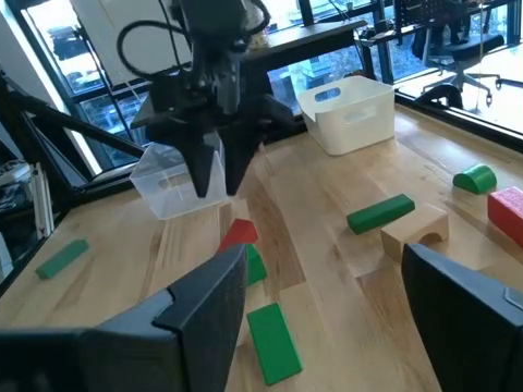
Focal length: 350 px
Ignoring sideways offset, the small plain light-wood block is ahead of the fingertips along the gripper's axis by 21 cm.
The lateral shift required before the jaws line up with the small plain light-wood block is 11 cm to the right.
